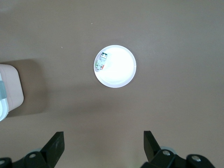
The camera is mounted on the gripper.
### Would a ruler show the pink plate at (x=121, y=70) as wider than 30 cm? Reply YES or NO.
NO

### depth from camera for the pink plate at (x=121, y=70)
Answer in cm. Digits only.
60.3

